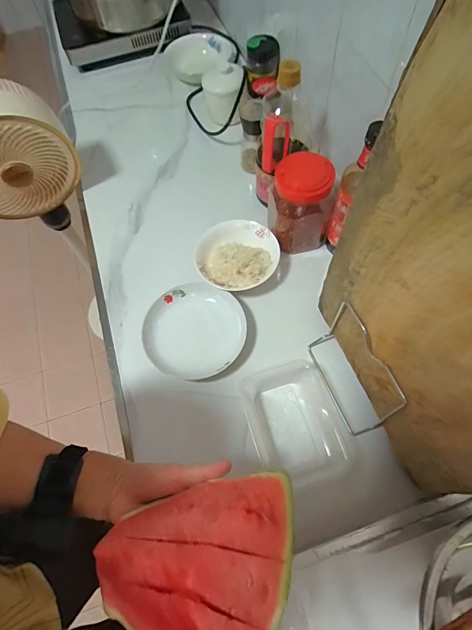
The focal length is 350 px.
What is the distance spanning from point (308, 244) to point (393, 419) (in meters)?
0.342

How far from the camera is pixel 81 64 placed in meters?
0.904

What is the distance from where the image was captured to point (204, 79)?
78.2cm

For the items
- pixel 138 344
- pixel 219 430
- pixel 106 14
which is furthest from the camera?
pixel 106 14

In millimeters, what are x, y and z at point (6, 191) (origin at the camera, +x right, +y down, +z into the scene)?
(-444, -240, 681)

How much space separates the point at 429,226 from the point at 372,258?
3.93 inches

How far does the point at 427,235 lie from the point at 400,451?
1.054 ft

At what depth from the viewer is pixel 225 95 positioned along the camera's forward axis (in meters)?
0.758

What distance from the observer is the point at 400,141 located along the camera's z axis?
0.284m

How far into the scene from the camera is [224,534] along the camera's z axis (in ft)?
0.873

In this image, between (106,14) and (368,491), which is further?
(106,14)

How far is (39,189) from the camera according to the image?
28.11 inches

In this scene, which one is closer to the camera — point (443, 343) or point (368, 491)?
point (443, 343)

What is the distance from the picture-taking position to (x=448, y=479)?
0.393 metres

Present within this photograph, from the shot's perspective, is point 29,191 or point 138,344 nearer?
point 138,344

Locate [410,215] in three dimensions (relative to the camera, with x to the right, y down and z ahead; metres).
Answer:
(0.154, -0.087, 0.310)

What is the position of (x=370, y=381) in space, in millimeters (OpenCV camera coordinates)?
(190, 95, 499)

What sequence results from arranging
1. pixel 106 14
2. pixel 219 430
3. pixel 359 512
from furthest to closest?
1. pixel 106 14
2. pixel 219 430
3. pixel 359 512

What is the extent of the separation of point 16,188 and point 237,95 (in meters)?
0.487

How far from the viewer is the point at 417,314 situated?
365mm

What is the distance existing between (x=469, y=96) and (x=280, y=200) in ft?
1.297

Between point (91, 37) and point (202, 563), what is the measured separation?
1091 mm

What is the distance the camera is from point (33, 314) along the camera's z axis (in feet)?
5.816
